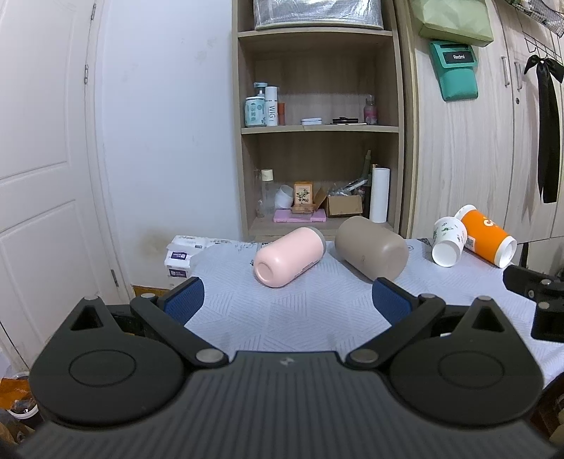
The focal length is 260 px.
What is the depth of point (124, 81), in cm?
100.0
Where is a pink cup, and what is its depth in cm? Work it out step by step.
Pixel: (292, 254)
Opposite edges: (279, 238), (299, 274)
Apparent size = sqrt((299 - 279)^2 + (274 - 238)^2) = 41 px
Actual size: about 5.8 cm
Distance from the camera = focal length * actual size / apparent size = 260 * 5.8 / 41 = 36.8 cm
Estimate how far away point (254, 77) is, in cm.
88.5
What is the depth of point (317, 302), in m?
0.328
